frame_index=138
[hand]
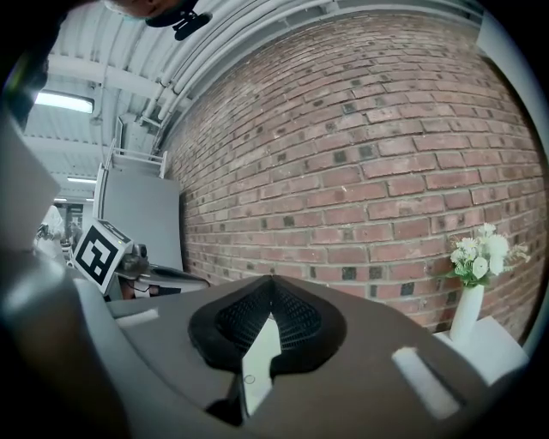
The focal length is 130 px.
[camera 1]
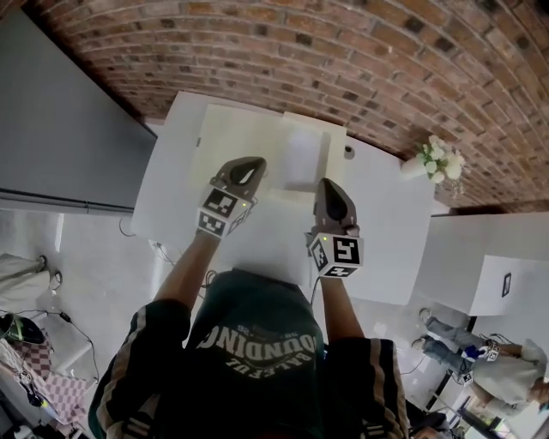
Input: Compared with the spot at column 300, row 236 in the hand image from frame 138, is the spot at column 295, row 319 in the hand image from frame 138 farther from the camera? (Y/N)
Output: N
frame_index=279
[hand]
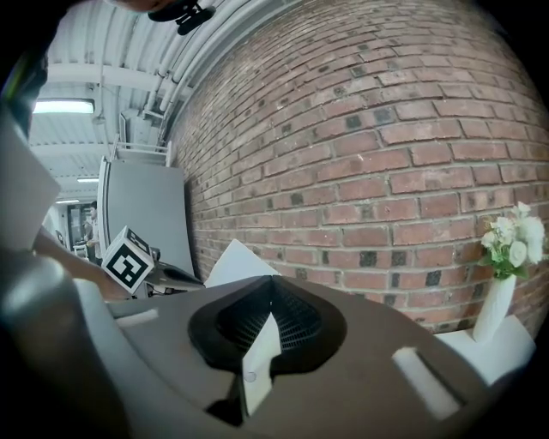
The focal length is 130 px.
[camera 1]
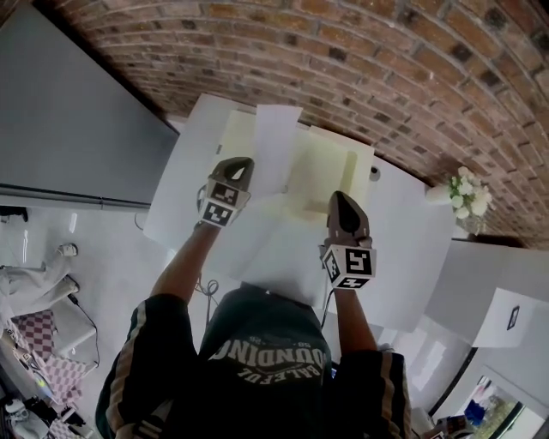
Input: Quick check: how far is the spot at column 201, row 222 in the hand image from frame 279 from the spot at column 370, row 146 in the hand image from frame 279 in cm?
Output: approximately 90.8 centimeters
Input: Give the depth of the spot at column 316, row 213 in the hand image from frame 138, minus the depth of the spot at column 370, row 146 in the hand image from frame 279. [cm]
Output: 14.2 centimeters
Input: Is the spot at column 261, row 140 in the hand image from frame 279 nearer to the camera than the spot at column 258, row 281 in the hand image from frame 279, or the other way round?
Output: the spot at column 258, row 281 in the hand image from frame 279
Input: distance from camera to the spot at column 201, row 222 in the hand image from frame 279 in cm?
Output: approximately 77.2 centimeters
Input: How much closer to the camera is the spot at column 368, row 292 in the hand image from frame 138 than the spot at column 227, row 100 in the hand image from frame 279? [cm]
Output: 25.9 centimeters
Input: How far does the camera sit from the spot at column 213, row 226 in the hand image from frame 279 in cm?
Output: approximately 67.3 centimeters
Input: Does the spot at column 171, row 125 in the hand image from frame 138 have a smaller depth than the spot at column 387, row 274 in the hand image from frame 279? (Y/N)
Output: N
